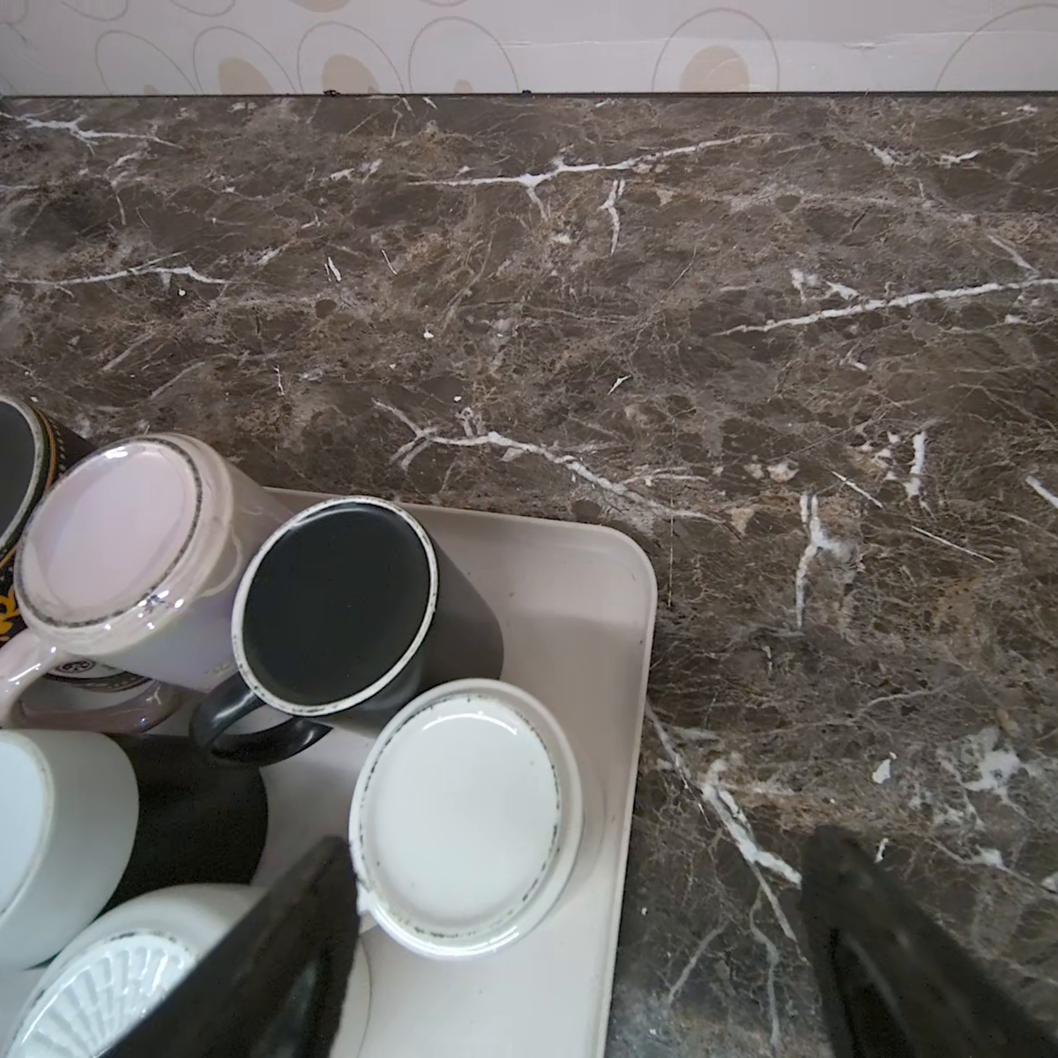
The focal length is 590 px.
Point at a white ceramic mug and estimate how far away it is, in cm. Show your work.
Pixel: (145, 534)
Endpoints: (19, 553), (229, 630)
Apparent size = sqrt((229 - 19)^2 + (630 - 553)^2) = 224 px
True size: about 7.9 cm
Distance from the camera = focal length * true size / apparent size = 590 * 7.9 / 224 = 20.8 cm
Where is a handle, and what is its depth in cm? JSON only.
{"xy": [274, 743], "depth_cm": 25.3}
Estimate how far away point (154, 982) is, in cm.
18.3
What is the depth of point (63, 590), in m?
0.210
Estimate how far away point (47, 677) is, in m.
0.236
